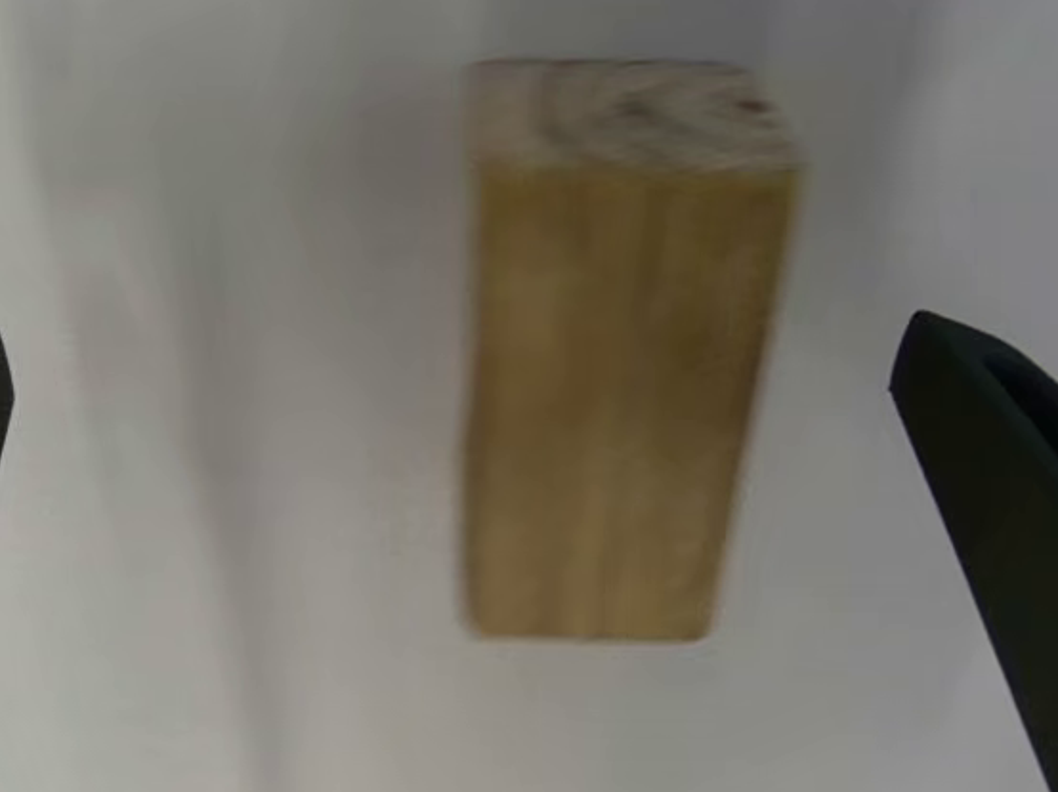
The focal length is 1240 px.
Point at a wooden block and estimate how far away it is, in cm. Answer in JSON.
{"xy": [634, 159], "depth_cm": 10.8}
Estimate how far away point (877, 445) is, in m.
0.162
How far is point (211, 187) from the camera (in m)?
0.144
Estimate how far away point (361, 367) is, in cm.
15.8
